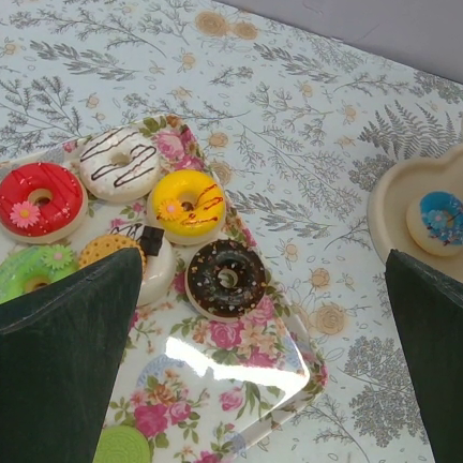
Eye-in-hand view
A mislabeled point sits on the chocolate-brown donut at (220, 302) although it was supposed to mark the glossy cream donut at (120, 160). Is the mistake an offset to the left or right? Right.
For a loop over y counting down from height-1 in top-left-origin pixel coordinates, which is reached first, the glossy cream donut at (120, 160) or the chocolate-brown donut at (220, 302)? The chocolate-brown donut.
If you average the pixel positions of the glossy cream donut at (120, 160) and the chocolate-brown donut at (220, 302), is the result to the left or right of the chocolate-brown donut at (220, 302)? Left.
